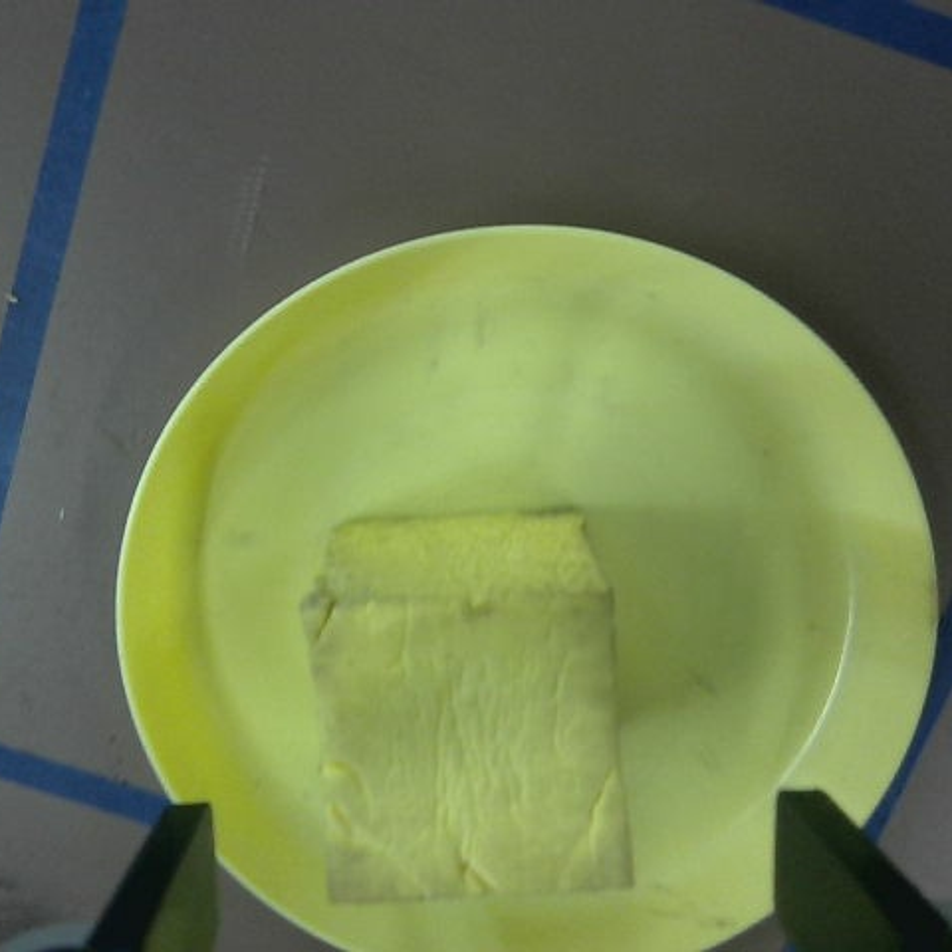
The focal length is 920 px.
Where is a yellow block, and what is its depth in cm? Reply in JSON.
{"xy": [475, 714], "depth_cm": 16.6}
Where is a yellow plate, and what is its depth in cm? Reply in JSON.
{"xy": [734, 437], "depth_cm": 21.1}
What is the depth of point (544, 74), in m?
0.201
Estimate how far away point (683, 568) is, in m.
0.220
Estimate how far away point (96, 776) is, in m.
0.241
